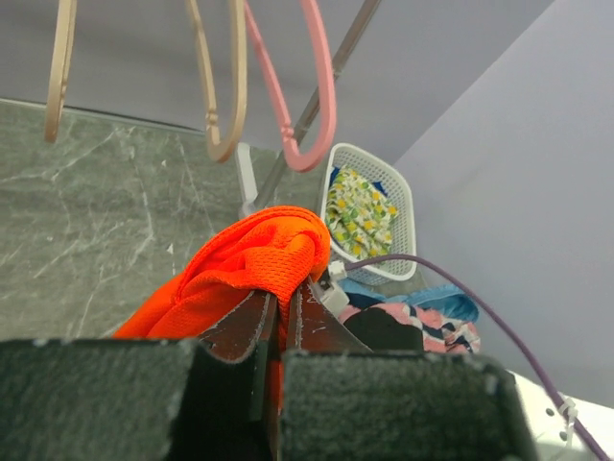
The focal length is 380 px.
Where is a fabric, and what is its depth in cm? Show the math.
Location: (361, 213)
Opposite edges: (329, 191), (390, 246)
Size in the image = sqrt((390 - 329)^2 + (246 - 191)^2) = 82 px
Physical size: about 18.0 cm
Distance = focal length * physical size / size in the image = 380 * 18.0 / 82 = 83.4 cm
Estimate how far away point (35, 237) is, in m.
0.554
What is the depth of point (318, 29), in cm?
35.0
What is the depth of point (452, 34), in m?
0.763
